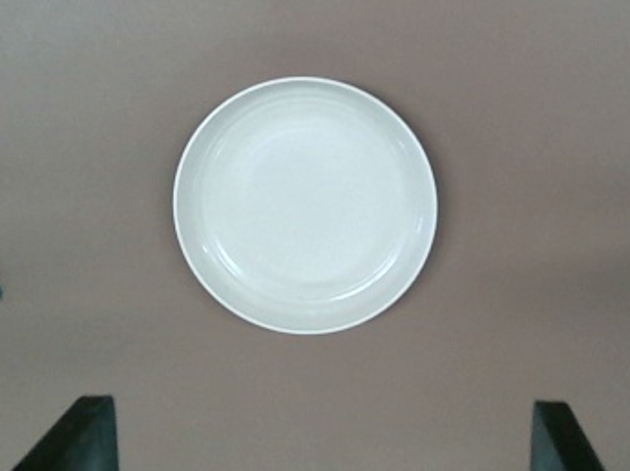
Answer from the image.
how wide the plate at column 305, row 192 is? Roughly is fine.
Maybe 8 inches.
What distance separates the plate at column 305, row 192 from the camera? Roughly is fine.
Maybe 22 inches.
